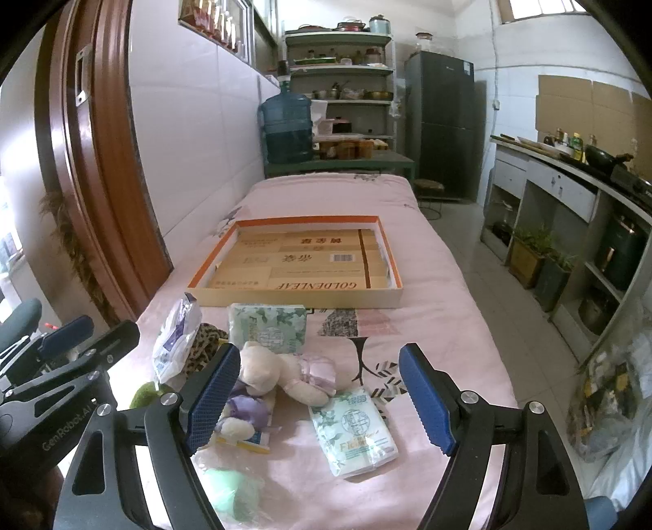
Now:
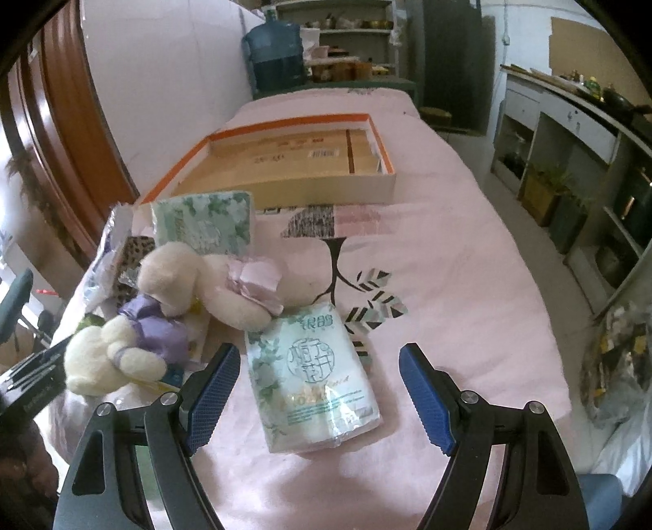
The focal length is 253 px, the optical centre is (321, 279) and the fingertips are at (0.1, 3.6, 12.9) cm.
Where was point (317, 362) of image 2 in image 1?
[359, 423]
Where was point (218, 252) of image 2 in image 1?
[285, 351]
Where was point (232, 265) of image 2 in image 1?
[302, 364]
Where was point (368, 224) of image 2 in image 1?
[382, 326]
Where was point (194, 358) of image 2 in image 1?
[268, 423]
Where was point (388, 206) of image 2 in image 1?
[395, 310]
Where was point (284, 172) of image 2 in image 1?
[313, 276]
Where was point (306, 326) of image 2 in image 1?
[350, 402]
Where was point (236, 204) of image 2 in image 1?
[297, 318]
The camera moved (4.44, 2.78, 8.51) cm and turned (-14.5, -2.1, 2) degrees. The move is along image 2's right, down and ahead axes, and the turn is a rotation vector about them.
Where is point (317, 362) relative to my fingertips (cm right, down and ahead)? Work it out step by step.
Match in image 1: (359, 423)
Lens distortion: too large to triangulate
Estimated depth ≈ 12.2 cm
Right of the camera ≈ -0.2 cm
Down from the camera ≈ 4.2 cm
From the fingertips = (right, down, depth) - fingertips = (-0.2, 4.2, 12.2) - (0.1, 3.6, 12.9) = (-0.3, 0.6, -0.7) cm
If I closed now, would that point be between the fingertips? yes
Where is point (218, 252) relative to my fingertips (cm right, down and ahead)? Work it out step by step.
Match in image 1: (285, 351)
Lens distortion: small
Without the rotation = (285, 351) rotated by (14.5, 2.1, -2) degrees = (297, 286)
Shift in x = 297 - 218 = 79 px
Pixels from centre = 297 - 321 = -24 px
Depth = (focal length × move right - pixels from centre × move ahead) / shift = (253 × 4.44 - (-24) × 8.51) / 79 = (1123.32 - (-204.24)) / 79 = 1327.56 / 79 = 16.8 cm
Right of the camera ≈ -7.3 cm
Down from the camera ≈ -1.9 cm
From the fingertips = (right, down, depth) - fingertips = (-7.3, -1.9, 16.8) - (0.1, 3.6, 12.9) = (-7.4, -5.5, 3.9) cm
If I closed now, would that point be between the fingertips? no
